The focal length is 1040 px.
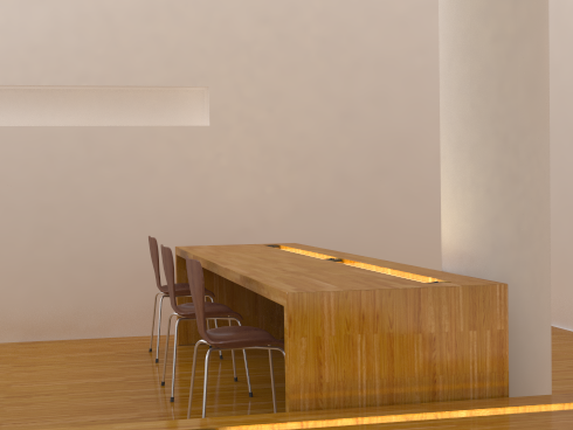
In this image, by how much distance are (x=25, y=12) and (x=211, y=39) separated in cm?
120

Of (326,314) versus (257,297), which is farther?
(257,297)

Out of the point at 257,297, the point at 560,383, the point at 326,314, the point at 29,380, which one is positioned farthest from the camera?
the point at 257,297

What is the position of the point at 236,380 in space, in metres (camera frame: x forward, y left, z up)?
(5.11, 0.25, -0.82)

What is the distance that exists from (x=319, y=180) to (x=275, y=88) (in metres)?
0.69

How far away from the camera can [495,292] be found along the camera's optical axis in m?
3.45

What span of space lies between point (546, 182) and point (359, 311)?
1101 millimetres

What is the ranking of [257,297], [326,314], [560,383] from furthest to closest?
[257,297] > [560,383] > [326,314]

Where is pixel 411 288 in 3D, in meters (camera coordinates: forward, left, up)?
(3.39, -0.41, -0.24)

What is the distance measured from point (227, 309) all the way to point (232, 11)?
2645mm

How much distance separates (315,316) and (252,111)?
3.81m

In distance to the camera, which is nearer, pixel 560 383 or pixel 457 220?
pixel 457 220

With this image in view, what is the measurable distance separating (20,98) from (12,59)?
0.32 m

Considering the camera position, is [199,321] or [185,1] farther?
[185,1]

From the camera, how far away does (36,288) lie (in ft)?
21.9

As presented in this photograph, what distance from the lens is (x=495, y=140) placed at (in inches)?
154

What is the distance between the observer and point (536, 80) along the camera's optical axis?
12.9 ft

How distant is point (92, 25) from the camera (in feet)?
22.1

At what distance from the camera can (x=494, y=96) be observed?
3.91 metres

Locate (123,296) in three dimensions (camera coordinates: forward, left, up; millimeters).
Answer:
(6802, 1069, -533)

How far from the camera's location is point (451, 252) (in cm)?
403

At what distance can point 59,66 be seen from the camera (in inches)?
263

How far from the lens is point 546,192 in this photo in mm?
4003
